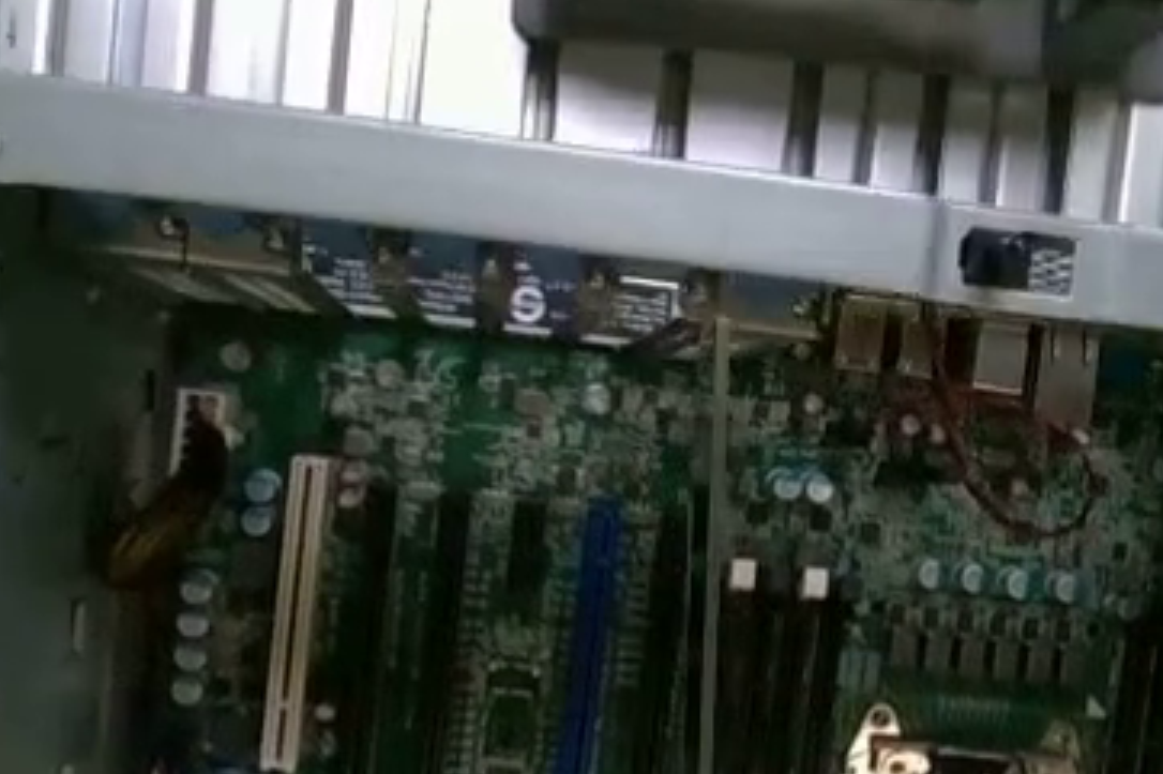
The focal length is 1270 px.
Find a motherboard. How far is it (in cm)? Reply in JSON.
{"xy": [480, 554], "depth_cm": 36.1}
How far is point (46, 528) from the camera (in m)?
0.27
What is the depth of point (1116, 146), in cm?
39.0
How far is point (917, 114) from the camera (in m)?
0.38
